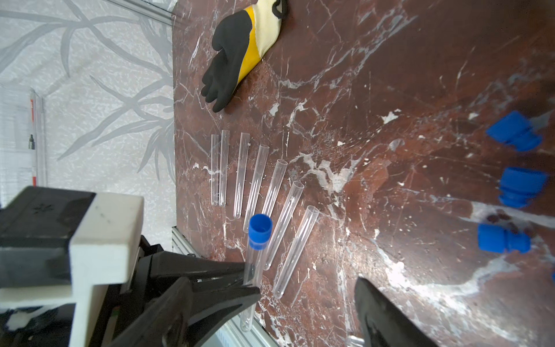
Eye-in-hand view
How long is the blue stopper near (261, 222) in reality? Tell me briefly. -> About 24 mm, I think.
What is the true 3D distance from the tube near (243, 145) to the blue stopper near (261, 222)? Tell me briefly. -> I'd say 237 mm.
How wide does the hand have to open to take the blue stopper near (261, 222)? Tell me briefly. -> I'd say 15 mm.
